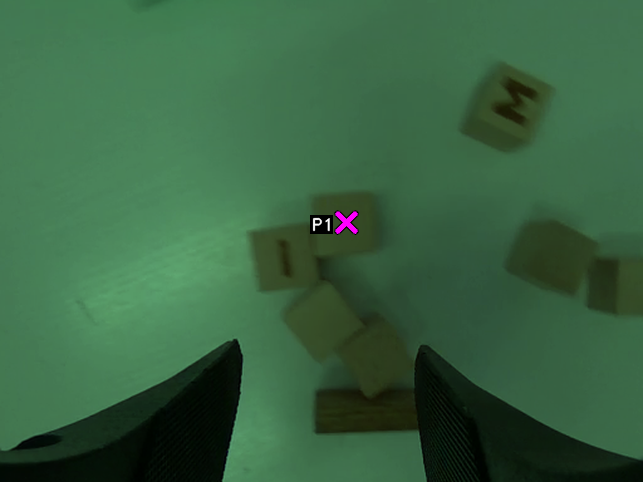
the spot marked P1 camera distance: 0.241 m
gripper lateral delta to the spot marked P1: right by 0.006 m
